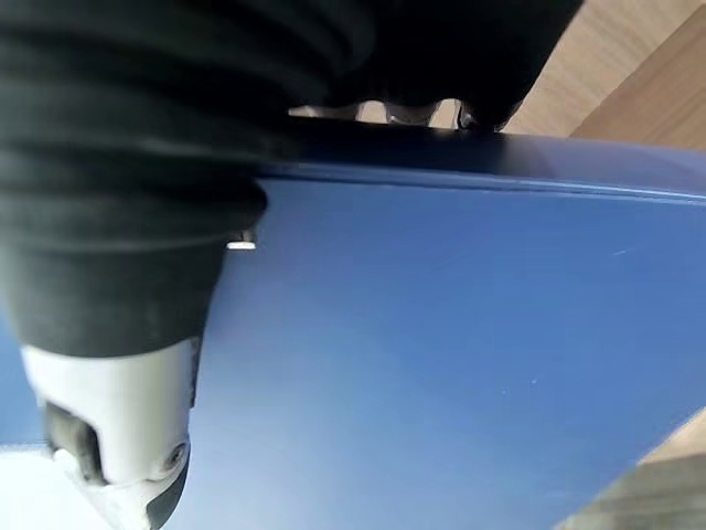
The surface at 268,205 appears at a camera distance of 6.9 cm.
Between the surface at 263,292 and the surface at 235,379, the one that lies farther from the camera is the surface at 235,379.
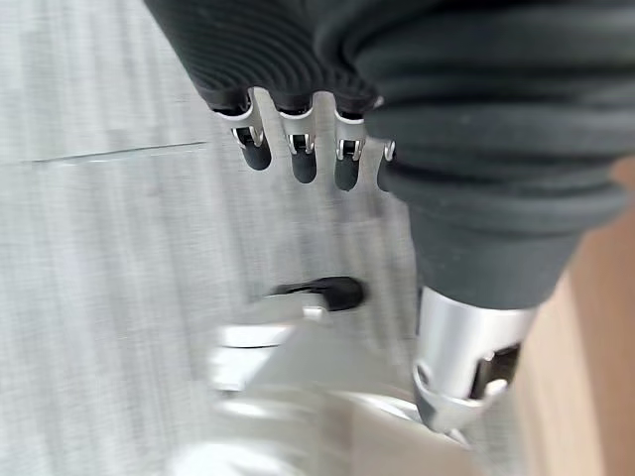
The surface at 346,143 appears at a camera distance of 17.8 cm.
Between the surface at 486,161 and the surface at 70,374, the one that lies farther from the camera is the surface at 70,374.
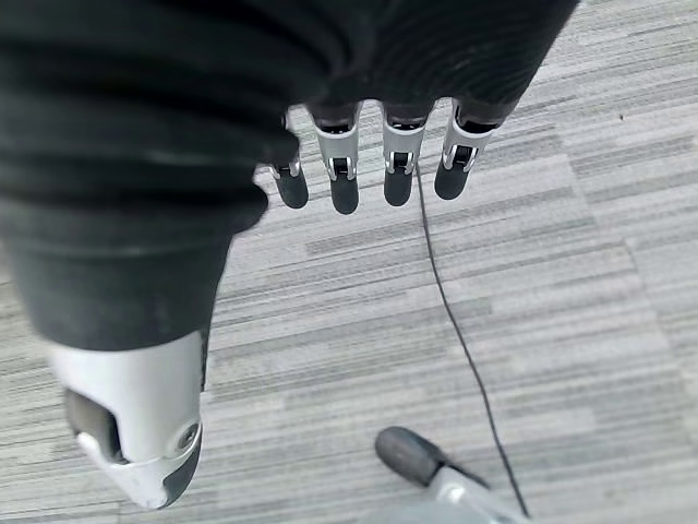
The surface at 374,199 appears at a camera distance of 70.3 cm.
